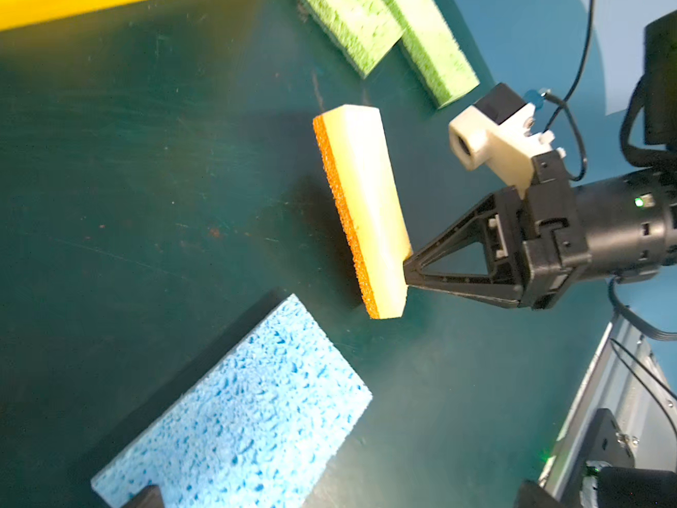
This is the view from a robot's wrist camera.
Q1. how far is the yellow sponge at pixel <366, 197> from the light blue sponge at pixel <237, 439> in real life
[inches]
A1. 5.5 inches

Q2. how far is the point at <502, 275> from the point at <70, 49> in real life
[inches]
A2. 10.5 inches

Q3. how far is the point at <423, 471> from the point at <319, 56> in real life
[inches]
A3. 12.0 inches

